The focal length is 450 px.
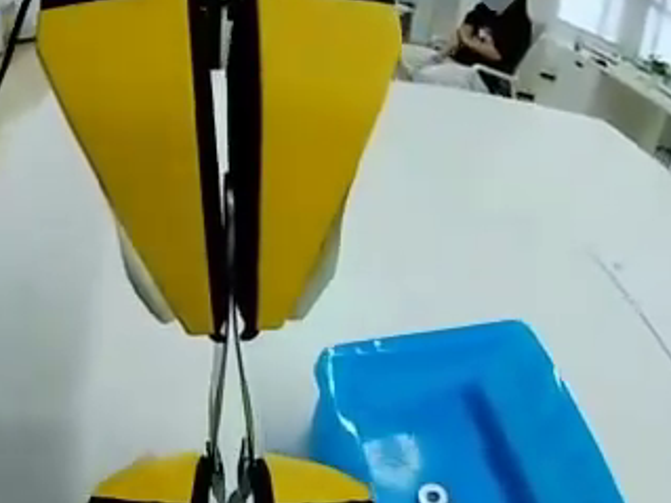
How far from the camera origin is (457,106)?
0.684 metres

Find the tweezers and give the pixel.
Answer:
[224, 400]

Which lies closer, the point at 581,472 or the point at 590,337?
the point at 581,472

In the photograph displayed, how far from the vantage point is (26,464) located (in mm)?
152

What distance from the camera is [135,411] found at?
0.193 meters

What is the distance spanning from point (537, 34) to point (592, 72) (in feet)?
2.591

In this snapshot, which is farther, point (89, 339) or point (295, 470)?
point (89, 339)

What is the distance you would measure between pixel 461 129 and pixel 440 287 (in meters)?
0.353

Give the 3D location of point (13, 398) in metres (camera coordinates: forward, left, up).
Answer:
(0.175, 0.161, -0.078)

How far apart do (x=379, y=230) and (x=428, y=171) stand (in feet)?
0.464

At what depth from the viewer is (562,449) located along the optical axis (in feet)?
0.600

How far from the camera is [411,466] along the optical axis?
202 millimetres

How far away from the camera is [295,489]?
0.085 m

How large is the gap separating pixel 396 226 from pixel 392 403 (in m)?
0.177

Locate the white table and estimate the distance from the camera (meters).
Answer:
(26,352), 0.199 meters

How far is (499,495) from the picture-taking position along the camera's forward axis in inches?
7.68

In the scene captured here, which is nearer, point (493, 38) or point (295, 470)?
point (295, 470)

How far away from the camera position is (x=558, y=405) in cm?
19.1

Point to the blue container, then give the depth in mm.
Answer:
(552, 413), 194 mm

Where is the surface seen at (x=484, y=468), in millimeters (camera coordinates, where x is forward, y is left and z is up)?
(207, -84, -111)
